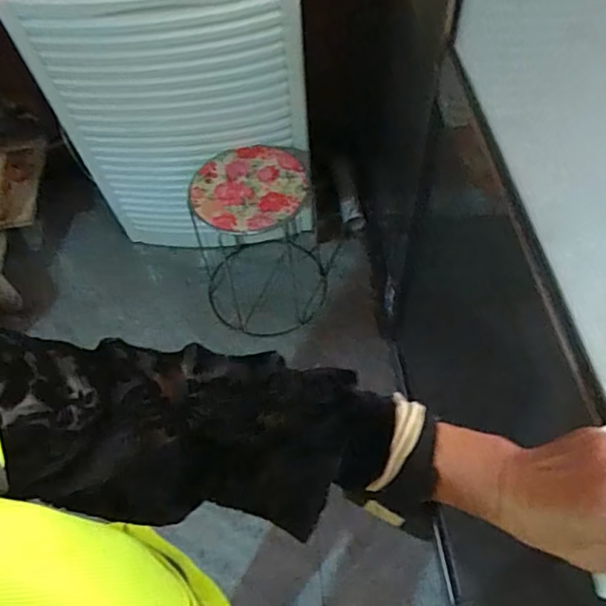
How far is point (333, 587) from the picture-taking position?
120.7 cm

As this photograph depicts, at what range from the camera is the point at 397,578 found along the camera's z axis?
3.888 feet

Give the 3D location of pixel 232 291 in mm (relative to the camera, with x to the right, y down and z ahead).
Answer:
(-238, -39, 1851)

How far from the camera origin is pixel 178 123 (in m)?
1.371

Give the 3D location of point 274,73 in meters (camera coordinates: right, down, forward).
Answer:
(-0.068, -0.543, 1.293)

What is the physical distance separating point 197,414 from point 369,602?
3.425 ft

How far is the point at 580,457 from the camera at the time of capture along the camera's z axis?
13.01 inches

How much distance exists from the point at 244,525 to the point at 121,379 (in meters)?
1.088

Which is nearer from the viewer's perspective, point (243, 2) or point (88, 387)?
point (88, 387)

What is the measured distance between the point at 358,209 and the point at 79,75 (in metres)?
0.854

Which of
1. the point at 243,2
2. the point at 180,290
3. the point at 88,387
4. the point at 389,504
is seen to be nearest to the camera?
the point at 88,387

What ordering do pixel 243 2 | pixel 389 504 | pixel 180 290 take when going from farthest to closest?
pixel 180 290
pixel 243 2
pixel 389 504

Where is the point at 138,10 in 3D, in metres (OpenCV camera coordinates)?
(-0.349, -0.621, 1.159)

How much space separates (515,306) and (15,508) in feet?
5.617

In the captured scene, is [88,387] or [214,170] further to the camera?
[214,170]

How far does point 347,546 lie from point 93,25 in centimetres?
128.1

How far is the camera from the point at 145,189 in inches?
63.16

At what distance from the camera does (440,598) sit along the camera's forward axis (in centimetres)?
114.5

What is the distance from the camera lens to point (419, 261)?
1685 millimetres

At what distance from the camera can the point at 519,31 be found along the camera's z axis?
4.292 feet

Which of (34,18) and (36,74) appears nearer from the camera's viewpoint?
(34,18)

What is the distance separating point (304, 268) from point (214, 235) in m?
0.309

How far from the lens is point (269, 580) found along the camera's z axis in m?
1.230
